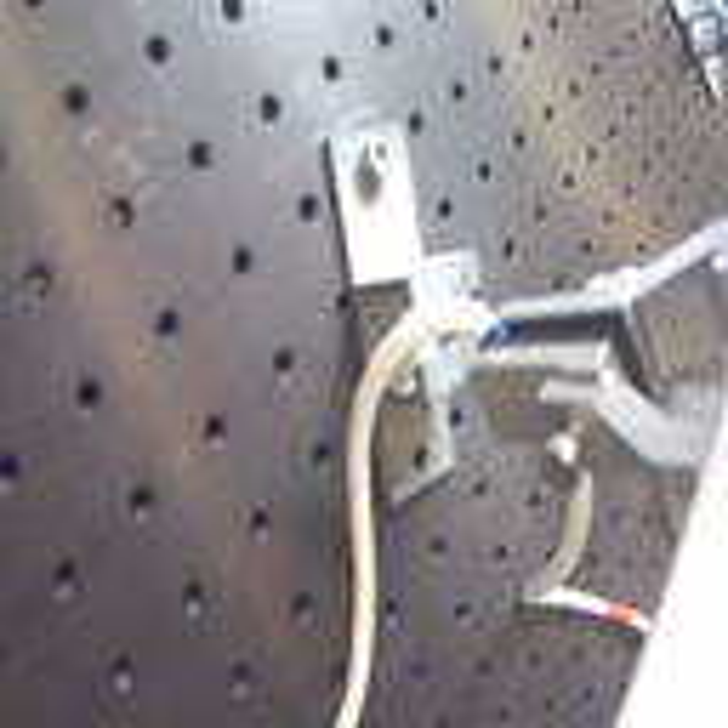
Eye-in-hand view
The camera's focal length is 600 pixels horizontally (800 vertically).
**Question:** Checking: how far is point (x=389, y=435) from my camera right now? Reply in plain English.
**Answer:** About 7.3 inches from the camera.

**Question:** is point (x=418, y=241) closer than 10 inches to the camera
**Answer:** yep

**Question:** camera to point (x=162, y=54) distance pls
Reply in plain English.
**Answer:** Close to 5.8 inches.

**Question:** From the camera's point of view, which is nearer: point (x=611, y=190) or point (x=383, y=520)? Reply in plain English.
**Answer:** It's point (x=383, y=520).

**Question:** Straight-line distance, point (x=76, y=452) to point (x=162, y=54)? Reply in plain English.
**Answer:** Estimated: 3.2 inches.

